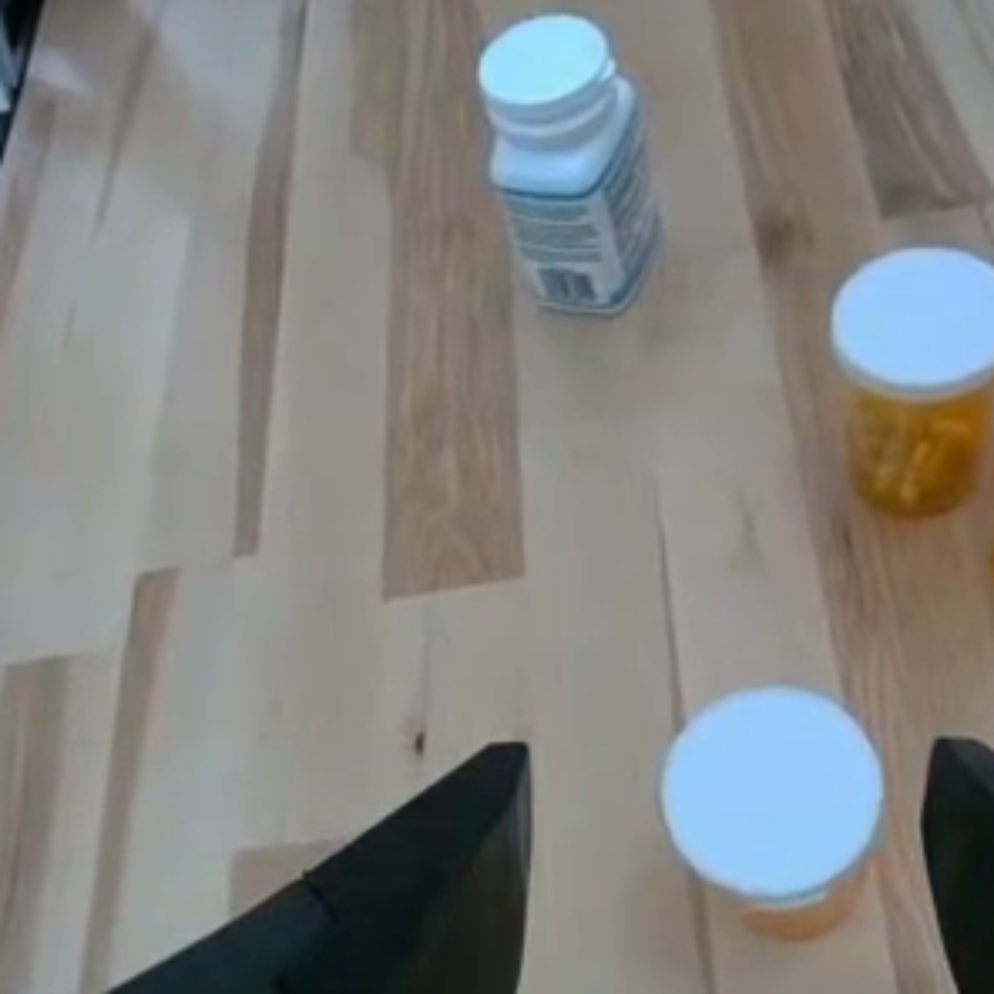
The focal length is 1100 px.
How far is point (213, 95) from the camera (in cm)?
48.2
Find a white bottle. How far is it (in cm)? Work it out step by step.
Location: (565, 162)
Edge pixels: (495, 178), (641, 154)
Size in pixels = √((641 − 495)² + (178 − 154)²) = 148 px
Actual size ≈ 4.7 cm
Depth = focal length × actual size ÷ size in pixels = 1100 × 4.7 ÷ 148 = 34.9 cm
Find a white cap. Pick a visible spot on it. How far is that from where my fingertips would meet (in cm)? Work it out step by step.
Where the fingertips would meet: at (736, 794), depth ≈ 10.9 cm
White cap: at (774, 770), depth ≈ 22.6 cm
Ahead = object depth − fingertip depth = 22.6 − 10.9 = 11.7 cm
Right of the fingertips ≈ 1.9 cm
Down from the fingertips ≈ 1.5 cm
Distance = √(ahead² + right² + down²) = √(11.7² + 1.9² + 1.5²) = 11.9 cm
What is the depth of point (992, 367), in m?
0.265
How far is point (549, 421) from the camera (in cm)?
36.3
